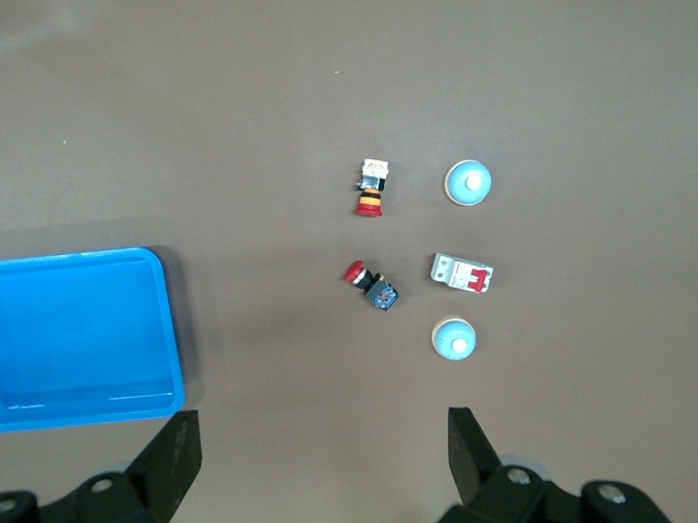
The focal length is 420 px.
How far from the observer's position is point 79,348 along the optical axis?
655 millimetres

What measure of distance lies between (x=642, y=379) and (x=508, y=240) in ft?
1.023

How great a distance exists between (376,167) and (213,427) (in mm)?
484

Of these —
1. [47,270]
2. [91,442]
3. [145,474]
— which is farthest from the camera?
[91,442]

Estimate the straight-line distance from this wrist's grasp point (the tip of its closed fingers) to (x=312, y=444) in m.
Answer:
0.568

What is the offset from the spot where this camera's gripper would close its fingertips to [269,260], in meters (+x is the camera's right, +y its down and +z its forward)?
(-0.111, -0.063, 0.468)

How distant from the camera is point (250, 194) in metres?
0.616

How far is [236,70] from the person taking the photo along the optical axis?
0.589 m

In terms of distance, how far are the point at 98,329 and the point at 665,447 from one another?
91.5 centimetres

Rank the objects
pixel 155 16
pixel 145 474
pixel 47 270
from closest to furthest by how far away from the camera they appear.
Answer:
pixel 145 474 < pixel 155 16 < pixel 47 270

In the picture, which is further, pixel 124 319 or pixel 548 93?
pixel 124 319

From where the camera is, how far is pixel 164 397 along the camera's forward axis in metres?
0.659

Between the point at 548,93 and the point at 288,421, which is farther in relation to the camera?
the point at 288,421

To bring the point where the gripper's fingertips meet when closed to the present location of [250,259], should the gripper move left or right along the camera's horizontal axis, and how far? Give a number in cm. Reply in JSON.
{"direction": "left", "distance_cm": 14.1}

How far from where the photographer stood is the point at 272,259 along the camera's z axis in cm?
63.1

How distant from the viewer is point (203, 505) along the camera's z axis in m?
0.701

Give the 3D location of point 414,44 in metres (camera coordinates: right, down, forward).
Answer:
(0.088, -0.303, 0.579)

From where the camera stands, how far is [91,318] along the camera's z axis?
0.647 metres

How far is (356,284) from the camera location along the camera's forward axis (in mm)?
609

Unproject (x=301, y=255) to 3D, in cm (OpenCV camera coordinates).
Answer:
(-7.4, -1.1, 63.0)

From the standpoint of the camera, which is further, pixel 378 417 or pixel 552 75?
pixel 378 417

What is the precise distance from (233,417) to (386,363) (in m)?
0.261

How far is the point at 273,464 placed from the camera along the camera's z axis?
68.7 centimetres

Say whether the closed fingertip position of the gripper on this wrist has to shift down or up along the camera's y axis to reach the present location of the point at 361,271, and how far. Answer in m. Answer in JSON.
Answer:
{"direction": "up", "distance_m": 0.047}

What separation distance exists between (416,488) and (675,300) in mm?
500

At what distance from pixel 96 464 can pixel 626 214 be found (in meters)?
0.922

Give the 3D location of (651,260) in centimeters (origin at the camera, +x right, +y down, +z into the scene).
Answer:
(44.6, -0.3, 62.2)
